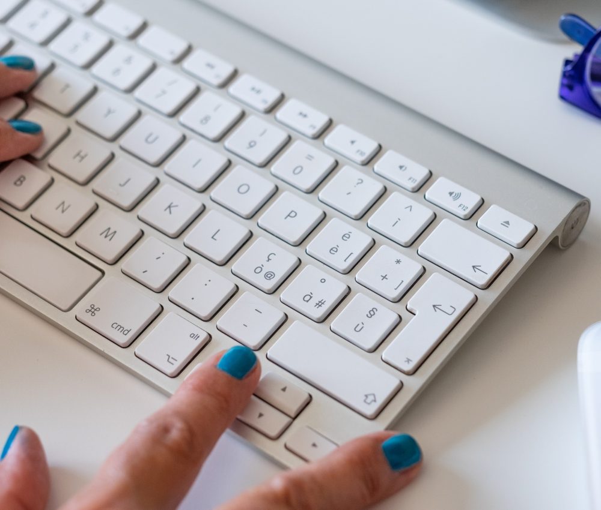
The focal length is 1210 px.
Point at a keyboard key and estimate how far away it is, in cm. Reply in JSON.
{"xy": [334, 370], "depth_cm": 37.7}
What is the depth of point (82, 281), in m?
0.402
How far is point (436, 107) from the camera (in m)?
0.452
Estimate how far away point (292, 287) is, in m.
0.393
